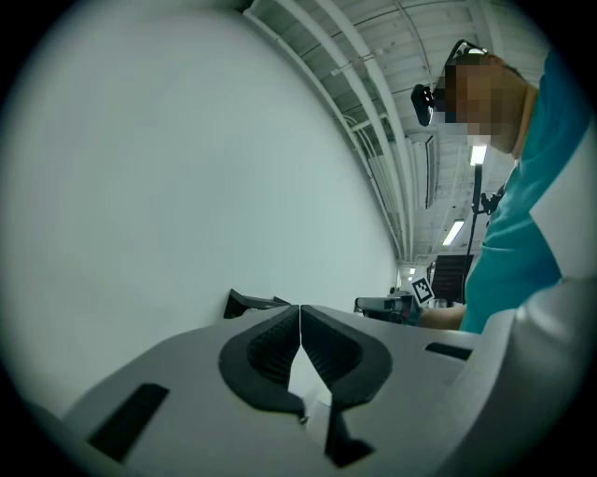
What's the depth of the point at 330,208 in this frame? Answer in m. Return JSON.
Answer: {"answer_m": 0.858}
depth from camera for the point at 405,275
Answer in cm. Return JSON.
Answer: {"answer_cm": 471.0}
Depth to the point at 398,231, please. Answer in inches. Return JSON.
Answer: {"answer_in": 97.7}
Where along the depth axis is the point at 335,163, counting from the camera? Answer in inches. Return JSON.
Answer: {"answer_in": 37.1}
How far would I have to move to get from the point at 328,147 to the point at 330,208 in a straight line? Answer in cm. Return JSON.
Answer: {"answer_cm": 46.1}
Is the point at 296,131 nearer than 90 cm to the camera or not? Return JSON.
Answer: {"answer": true}
